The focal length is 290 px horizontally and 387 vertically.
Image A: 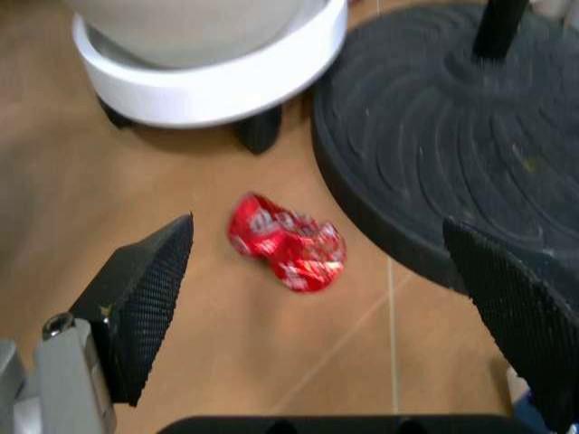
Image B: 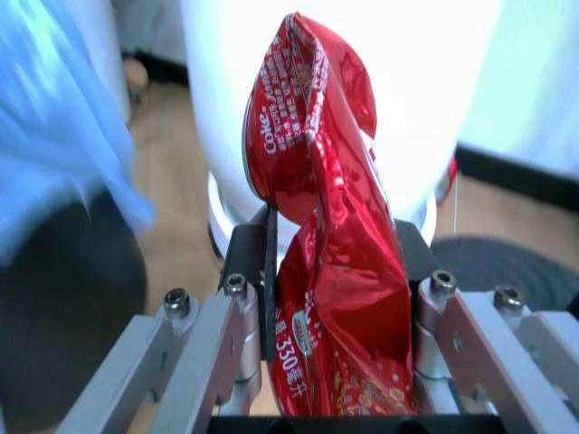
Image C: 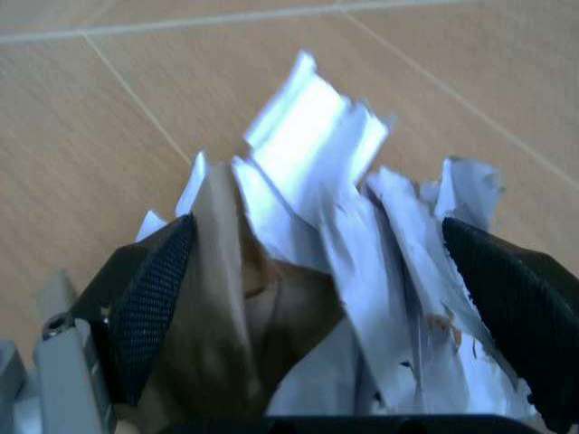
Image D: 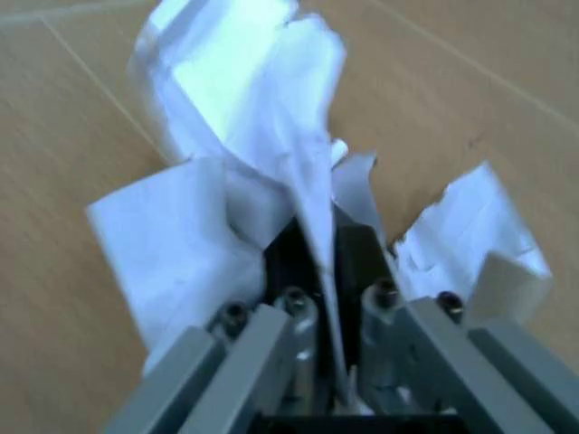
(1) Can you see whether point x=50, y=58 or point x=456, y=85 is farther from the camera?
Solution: Point x=50, y=58.
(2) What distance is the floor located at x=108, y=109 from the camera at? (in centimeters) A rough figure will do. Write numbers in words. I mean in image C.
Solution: Twenty centimetres.
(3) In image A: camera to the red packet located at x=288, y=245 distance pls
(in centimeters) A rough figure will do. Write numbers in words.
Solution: Twenty-seven centimetres.
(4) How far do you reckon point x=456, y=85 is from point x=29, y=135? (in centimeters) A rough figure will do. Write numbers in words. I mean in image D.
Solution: Twenty-four centimetres.
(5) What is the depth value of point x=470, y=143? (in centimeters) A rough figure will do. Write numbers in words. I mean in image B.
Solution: Seventy centimetres.
